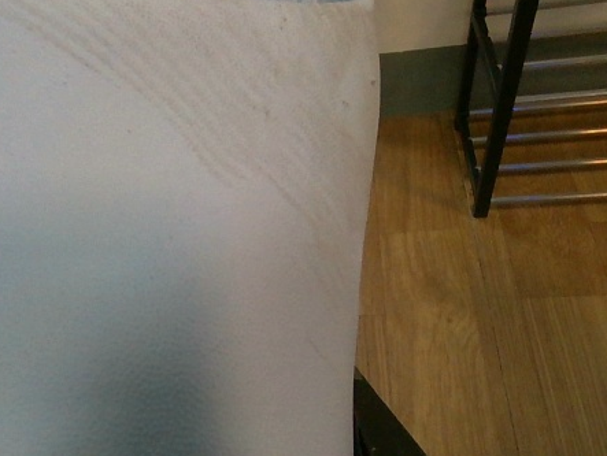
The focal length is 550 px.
Distance of the spot at pixel (136, 99) from the lens, in centimeters? -> about 6.5 centimetres
The spot at pixel (376, 410) to the spot at pixel (4, 251), how far, in centimeters? -> about 5.1 centimetres
How far does the camera sit from the spot at pixel (236, 292), in centimeters? -> about 6.3 centimetres
depth from camera for the spot at pixel (376, 410)
(in centimeters) -> about 7.3 centimetres
How far is the spot at pixel (107, 306) from where the picture was taken, in centimeters? -> about 6.0 centimetres
From the camera, how far is the spot at pixel (140, 267), in centimeters? -> about 6.1 centimetres
How far back from the lens is the spot at pixel (152, 318), in centimeters? -> about 6.0 centimetres
At what distance from the camera does the spot at pixel (4, 251) appear, in centimeters? -> about 6.0 centimetres
